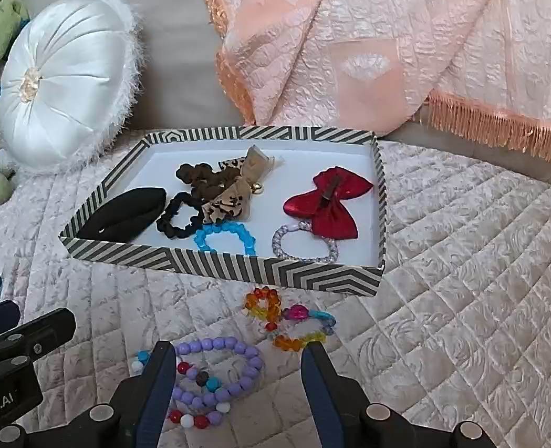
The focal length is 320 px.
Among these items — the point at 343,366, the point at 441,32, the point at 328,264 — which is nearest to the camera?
the point at 343,366

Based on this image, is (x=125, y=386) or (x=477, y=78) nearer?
(x=125, y=386)

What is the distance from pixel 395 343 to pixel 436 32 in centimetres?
36.7

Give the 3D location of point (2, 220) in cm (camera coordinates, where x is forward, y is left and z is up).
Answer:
(42.4, 47.5, 2.6)

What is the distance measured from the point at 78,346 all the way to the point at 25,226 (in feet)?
0.910

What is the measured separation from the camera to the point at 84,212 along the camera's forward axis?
33.8 cm

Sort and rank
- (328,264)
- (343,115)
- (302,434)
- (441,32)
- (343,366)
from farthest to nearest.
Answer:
(343,115) > (441,32) > (328,264) > (343,366) > (302,434)

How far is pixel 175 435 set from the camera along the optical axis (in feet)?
0.577

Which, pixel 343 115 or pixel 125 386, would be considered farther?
pixel 343 115

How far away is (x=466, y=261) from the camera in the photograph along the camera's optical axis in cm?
27.6

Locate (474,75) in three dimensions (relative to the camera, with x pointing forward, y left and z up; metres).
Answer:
(0.335, -0.263, 0.201)

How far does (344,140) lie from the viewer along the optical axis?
407 mm

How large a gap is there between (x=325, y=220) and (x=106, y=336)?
0.736 ft

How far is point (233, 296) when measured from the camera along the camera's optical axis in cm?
26.8

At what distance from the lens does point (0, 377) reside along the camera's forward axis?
0.224 ft

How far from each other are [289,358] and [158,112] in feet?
1.821

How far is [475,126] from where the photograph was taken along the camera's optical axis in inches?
14.64

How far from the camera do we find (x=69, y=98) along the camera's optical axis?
1.419 ft

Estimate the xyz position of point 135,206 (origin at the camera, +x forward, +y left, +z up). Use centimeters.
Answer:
(32.6, 14.9, 2.1)

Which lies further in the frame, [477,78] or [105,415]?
[477,78]

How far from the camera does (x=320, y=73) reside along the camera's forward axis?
17.15 inches

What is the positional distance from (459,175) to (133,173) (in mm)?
446

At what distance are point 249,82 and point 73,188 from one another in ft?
1.074
